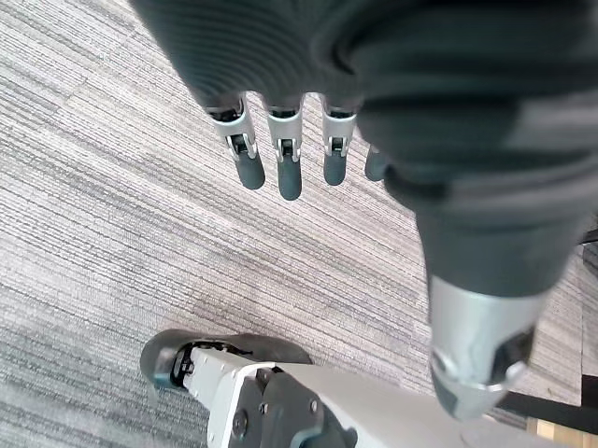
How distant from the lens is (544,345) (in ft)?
1.678

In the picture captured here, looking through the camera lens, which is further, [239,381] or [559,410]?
[559,410]

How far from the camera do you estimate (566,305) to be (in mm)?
562

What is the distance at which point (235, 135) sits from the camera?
133 millimetres

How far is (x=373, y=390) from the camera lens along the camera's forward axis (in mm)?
176

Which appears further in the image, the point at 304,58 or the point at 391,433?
the point at 391,433

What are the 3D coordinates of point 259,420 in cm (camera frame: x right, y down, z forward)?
(-2.5, 9.7, 14.5)

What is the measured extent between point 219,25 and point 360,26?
0.034 meters

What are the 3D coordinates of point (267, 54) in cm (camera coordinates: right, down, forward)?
(-0.9, -4.2, 6.7)

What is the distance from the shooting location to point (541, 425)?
1.054 feet

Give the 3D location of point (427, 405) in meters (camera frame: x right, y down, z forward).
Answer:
(0.071, 0.103, 0.167)

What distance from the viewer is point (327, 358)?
37.8 centimetres

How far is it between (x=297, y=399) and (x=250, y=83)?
133mm

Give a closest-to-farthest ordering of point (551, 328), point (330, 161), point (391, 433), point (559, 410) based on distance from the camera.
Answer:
point (391, 433) → point (330, 161) → point (559, 410) → point (551, 328)

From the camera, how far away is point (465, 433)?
152 millimetres

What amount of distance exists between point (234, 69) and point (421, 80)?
0.051 meters

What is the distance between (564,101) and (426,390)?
1.551 feet

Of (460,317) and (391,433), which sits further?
(391,433)

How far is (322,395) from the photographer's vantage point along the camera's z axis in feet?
0.433

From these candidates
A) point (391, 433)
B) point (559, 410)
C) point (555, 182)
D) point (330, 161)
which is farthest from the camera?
point (559, 410)

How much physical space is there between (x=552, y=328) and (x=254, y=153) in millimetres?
658

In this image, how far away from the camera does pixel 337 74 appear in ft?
0.217
